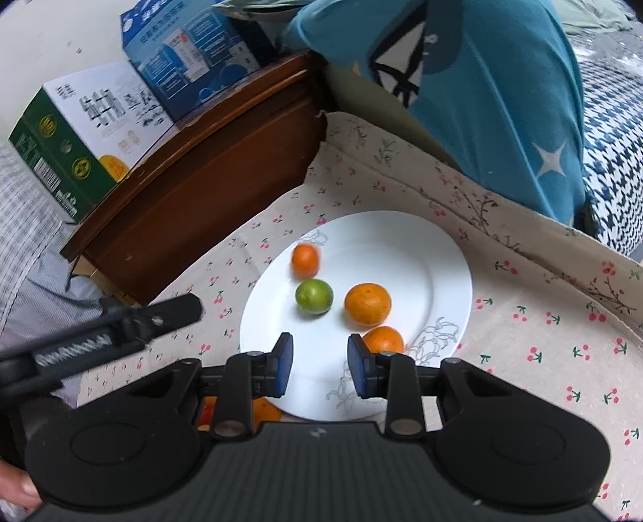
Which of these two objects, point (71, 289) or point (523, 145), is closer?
point (523, 145)

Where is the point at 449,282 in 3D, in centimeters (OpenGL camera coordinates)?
(10.0, -1.0, -21.2)

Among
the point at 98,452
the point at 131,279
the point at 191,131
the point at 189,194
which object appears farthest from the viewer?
the point at 131,279

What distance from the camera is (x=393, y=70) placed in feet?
0.583

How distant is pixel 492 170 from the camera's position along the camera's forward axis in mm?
149

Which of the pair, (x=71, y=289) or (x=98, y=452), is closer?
(x=98, y=452)

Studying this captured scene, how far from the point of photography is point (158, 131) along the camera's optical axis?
488 millimetres

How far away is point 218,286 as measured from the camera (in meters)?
0.362

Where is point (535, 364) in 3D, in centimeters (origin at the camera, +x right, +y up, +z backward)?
(14.3, -6.2, -15.1)

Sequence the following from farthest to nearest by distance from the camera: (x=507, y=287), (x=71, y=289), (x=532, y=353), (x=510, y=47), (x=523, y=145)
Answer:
(x=71, y=289)
(x=507, y=287)
(x=532, y=353)
(x=523, y=145)
(x=510, y=47)

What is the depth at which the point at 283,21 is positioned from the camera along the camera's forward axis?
0.362 m

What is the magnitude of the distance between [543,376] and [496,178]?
12.9 cm

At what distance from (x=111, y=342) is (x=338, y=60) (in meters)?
0.309

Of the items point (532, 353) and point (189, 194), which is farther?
point (189, 194)

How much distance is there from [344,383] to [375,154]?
215mm

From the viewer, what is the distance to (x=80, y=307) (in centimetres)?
53.9

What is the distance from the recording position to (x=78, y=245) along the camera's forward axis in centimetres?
36.1

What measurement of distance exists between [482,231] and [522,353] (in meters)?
0.092

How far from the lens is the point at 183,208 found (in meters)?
0.401

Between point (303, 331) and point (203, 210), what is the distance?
262 millimetres

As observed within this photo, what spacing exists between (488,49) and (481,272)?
162 millimetres

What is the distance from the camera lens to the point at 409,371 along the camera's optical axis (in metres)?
0.084

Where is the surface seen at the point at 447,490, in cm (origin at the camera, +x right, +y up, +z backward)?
(2.2, -3.7, -3.7)
